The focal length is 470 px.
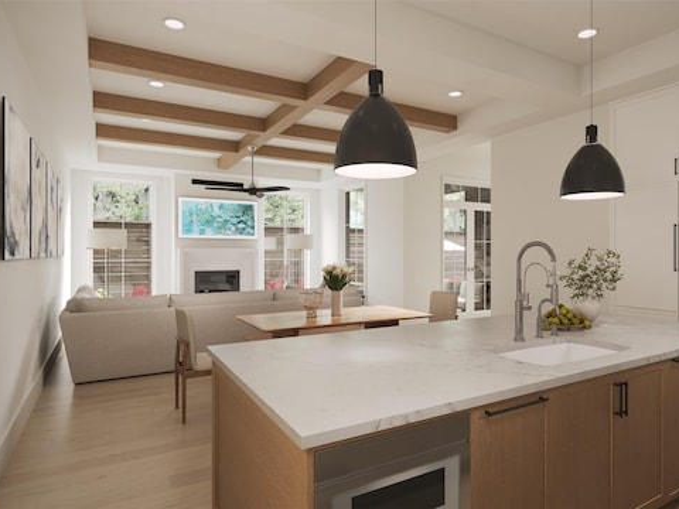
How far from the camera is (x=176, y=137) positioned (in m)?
6.70

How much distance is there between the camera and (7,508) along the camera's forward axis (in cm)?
233

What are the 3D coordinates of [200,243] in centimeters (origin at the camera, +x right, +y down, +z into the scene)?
(-237, -18, 816)

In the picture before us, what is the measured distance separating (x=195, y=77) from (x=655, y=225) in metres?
4.01

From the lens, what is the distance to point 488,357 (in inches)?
72.7

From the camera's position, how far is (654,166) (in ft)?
12.1

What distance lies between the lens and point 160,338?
4598 mm

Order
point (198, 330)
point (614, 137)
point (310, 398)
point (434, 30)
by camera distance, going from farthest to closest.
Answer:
point (198, 330)
point (614, 137)
point (434, 30)
point (310, 398)

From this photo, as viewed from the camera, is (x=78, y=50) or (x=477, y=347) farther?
(x=78, y=50)

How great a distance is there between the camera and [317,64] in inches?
157

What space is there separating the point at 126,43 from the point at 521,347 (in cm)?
355

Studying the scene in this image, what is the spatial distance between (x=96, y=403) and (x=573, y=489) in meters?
3.55

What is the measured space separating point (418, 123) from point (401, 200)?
1527 mm

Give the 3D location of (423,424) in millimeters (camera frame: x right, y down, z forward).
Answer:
(241, 486, 1313)

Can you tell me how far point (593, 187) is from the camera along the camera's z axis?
2269 millimetres

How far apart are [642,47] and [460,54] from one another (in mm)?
1491

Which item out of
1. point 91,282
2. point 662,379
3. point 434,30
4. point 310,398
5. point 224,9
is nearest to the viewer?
point 310,398

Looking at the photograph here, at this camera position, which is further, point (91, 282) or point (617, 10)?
point (91, 282)

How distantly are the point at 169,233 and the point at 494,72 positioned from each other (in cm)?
614

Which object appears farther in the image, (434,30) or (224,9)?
(434,30)

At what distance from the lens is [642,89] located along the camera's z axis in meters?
3.71

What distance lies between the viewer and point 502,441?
4.71ft

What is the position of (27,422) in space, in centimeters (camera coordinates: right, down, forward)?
(-218, 117, 341)
